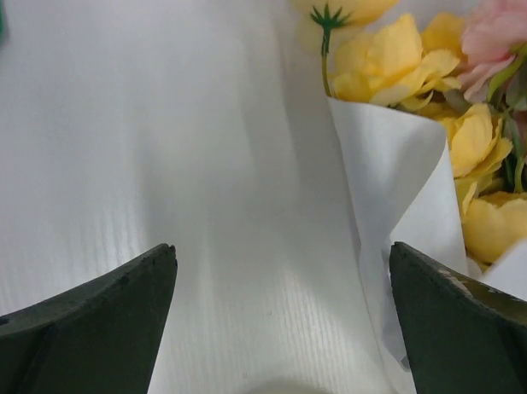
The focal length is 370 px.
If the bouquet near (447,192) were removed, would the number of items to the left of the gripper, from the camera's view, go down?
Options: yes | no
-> no
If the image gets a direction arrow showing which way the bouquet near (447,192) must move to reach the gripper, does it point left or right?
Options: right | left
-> left
